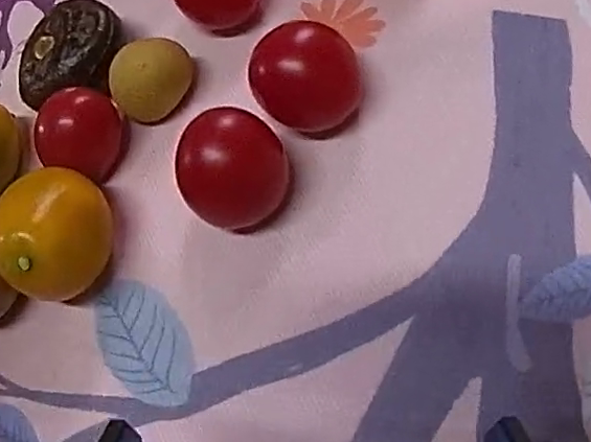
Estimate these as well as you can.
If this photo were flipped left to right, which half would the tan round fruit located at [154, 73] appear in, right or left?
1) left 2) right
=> 2
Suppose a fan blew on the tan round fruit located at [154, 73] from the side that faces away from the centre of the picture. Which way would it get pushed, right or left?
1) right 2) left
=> 1
